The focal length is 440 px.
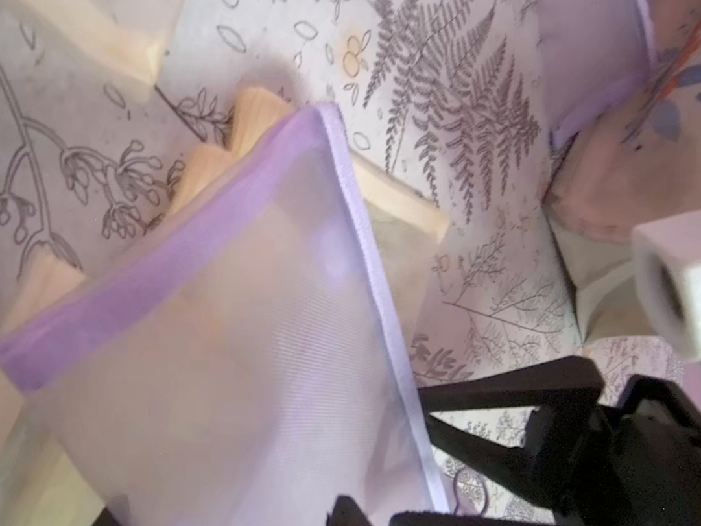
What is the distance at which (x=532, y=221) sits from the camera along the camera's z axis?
303mm

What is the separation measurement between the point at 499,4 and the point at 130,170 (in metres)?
0.211

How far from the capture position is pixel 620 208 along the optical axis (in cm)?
30.7

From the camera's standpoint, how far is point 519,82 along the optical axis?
270mm

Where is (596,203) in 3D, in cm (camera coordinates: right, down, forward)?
(14.1, -3.3, 31.3)

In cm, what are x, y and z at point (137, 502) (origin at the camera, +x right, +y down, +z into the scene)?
(-5.2, 5.5, 9.7)

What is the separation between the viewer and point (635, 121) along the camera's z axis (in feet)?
1.081

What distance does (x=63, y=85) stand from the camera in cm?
9.4

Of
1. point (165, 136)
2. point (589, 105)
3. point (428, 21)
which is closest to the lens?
point (165, 136)

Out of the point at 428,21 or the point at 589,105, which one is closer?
the point at 428,21

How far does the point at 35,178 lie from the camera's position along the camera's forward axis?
3.58 inches

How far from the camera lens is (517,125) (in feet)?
0.900

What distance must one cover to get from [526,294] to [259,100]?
22.7 cm

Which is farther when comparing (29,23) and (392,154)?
(392,154)

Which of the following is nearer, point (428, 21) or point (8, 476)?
point (8, 476)

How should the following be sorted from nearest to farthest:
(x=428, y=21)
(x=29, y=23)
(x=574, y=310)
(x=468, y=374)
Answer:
(x=29, y=23) < (x=428, y=21) < (x=468, y=374) < (x=574, y=310)

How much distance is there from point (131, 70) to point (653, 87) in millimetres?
341

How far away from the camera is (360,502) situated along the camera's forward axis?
0.573 feet

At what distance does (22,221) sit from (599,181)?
12.76 inches

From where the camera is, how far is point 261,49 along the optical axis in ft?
0.453

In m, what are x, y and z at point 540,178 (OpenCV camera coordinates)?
(0.109, -0.048, 0.305)

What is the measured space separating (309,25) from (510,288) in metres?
0.196
